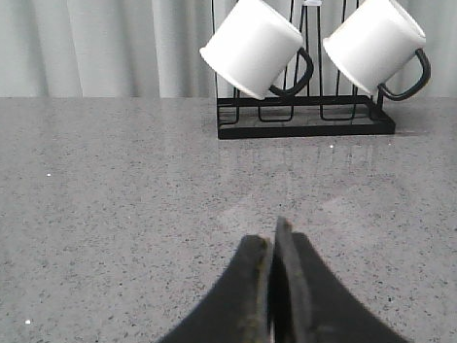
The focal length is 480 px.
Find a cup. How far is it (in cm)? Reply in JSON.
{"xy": [254, 43], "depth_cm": 51.5}
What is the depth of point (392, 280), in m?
0.34
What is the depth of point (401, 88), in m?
0.78
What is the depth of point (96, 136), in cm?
59.5
